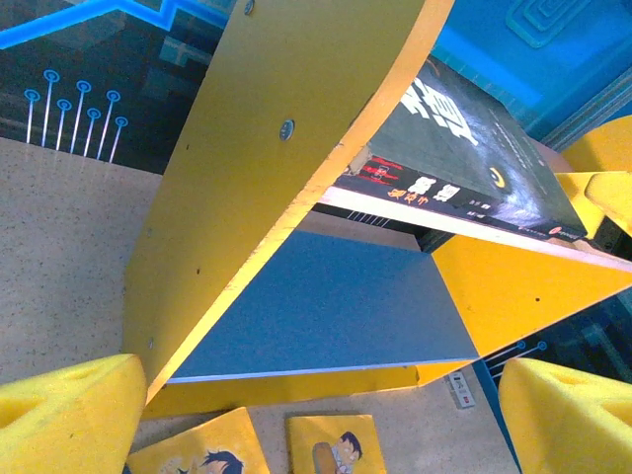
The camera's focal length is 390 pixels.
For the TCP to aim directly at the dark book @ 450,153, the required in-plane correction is 69 mm to the right and 19 mm up.
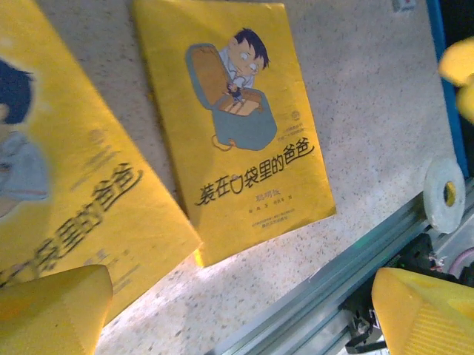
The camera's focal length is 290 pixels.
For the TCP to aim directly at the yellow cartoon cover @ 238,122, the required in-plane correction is 3 mm to the left and 2 mm up.
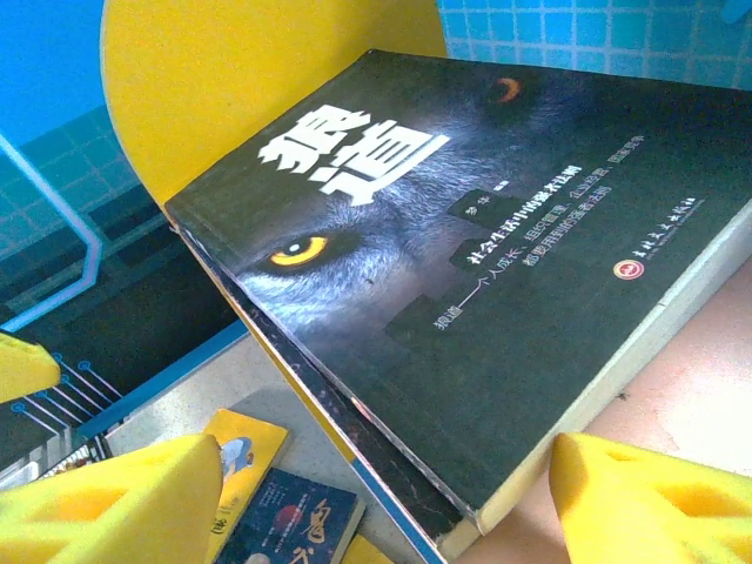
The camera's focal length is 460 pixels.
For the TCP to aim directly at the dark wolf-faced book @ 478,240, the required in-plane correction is 27 mm to the right and 27 mm up.
